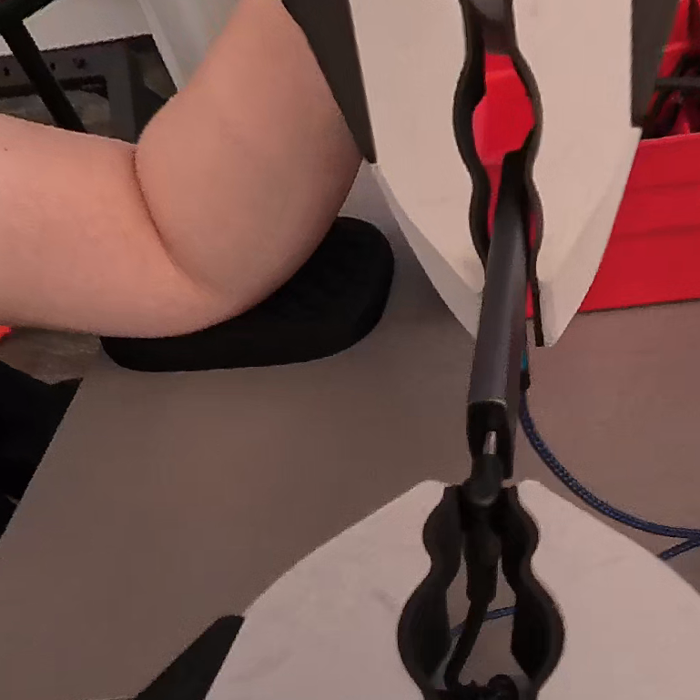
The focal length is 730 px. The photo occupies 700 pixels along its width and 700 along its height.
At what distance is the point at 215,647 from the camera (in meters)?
0.089

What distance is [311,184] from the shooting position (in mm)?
418

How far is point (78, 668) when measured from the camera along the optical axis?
343mm

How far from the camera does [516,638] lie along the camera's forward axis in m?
0.098

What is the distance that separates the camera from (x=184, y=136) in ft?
1.378

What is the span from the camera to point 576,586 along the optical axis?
9.2 centimetres

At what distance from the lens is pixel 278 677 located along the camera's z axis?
8.2cm
